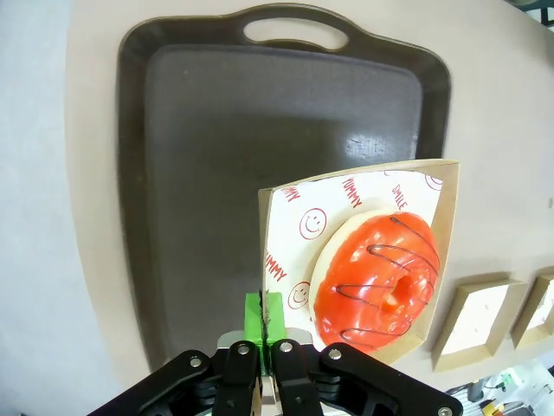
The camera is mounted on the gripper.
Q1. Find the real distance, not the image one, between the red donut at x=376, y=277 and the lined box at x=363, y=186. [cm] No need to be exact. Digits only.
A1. 5

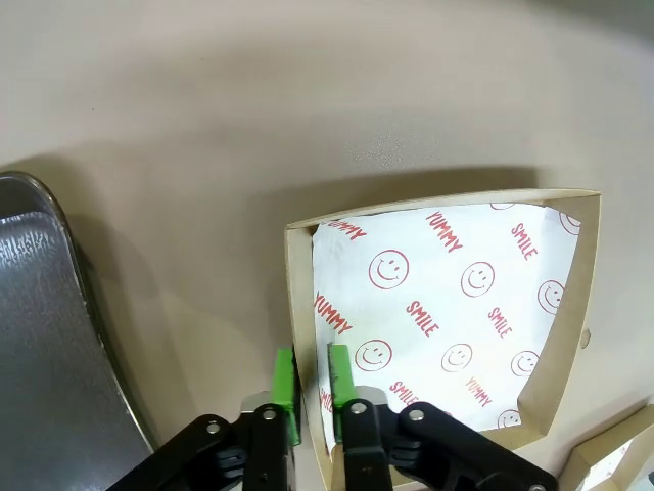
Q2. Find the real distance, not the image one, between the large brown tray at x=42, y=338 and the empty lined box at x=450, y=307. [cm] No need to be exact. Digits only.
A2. 21

